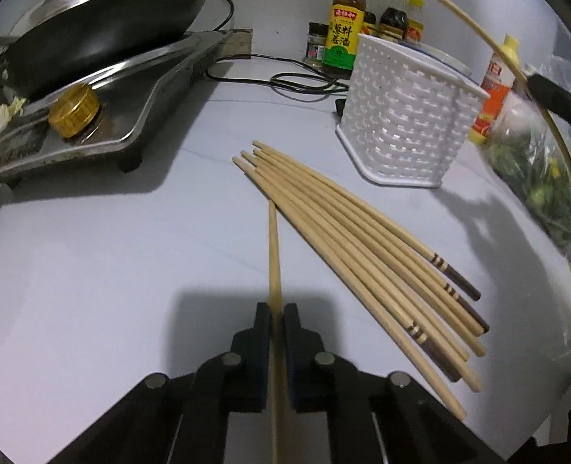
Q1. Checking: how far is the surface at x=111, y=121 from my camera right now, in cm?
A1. About 12 centimetres.

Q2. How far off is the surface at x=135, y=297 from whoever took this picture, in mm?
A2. About 123 millimetres from the camera.

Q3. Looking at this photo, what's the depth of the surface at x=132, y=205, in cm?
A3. It's roughly 17 centimetres from the lens.

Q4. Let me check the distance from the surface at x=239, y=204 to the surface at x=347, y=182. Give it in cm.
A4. It comes to 9 centimetres.

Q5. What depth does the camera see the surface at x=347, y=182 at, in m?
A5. Around 0.20 metres.

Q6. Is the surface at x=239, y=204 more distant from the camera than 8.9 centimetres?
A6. Yes

